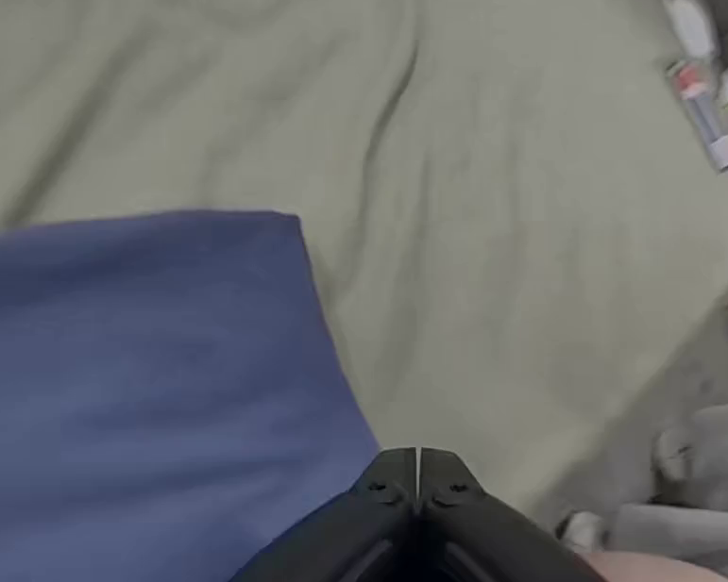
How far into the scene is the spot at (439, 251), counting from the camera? Somewhere near 29.9 centimetres.
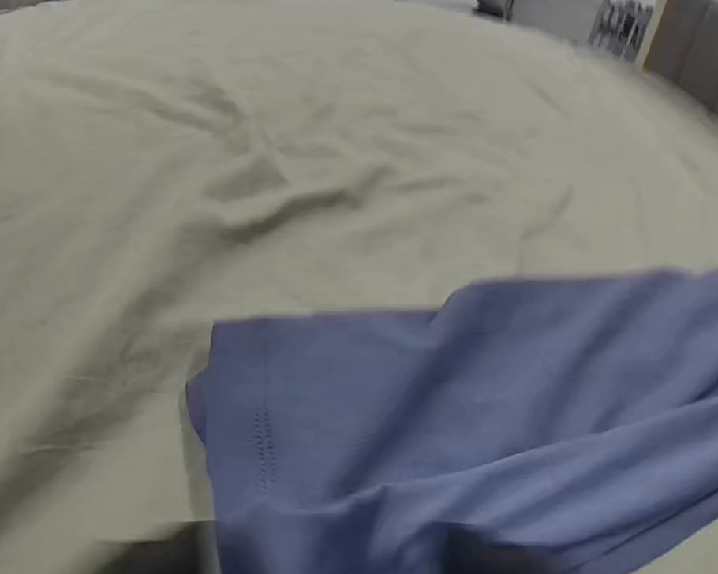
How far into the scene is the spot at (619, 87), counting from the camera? Somewhere near 77.7 centimetres.
